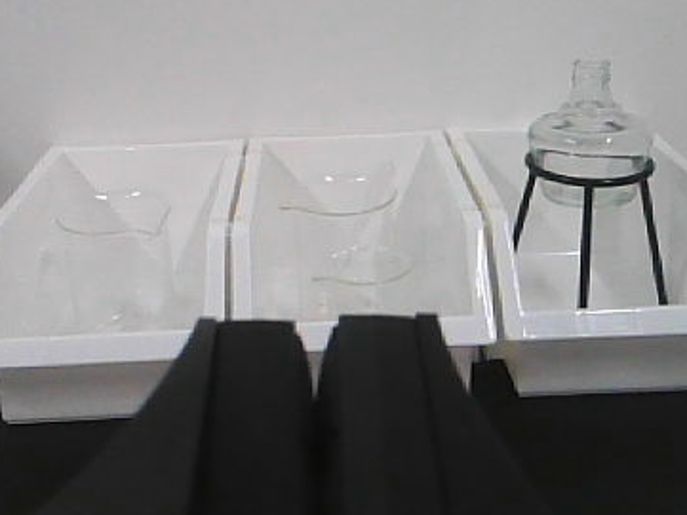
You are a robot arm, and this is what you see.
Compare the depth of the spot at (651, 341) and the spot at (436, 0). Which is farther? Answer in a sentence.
The spot at (436, 0), it's more distant.
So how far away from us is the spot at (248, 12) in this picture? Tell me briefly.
About 69.3 cm from the camera.
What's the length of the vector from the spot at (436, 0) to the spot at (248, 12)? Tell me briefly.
roughly 14.2 cm
